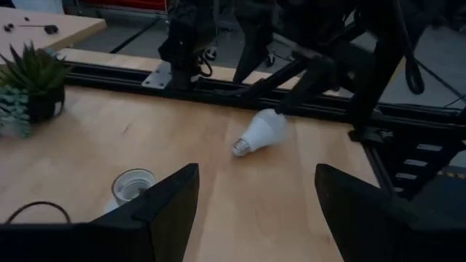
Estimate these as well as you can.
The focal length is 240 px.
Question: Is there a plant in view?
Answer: Yes, there is a green plant at the left.

Question: Planning a pinch grasp on the lightbulb at (259, 134): how wide is it in centimetres? Roughly is fine.
Answer: ~5cm

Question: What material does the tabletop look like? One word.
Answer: Wood

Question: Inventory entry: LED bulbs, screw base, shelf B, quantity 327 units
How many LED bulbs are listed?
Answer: The entry lists 327 units.

Question: How long is the lightbulb at (259, 134), as best you can tell in centimetres? Roughly is fine.
Answer: ~8cm

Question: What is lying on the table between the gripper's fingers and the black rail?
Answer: A white light bulb

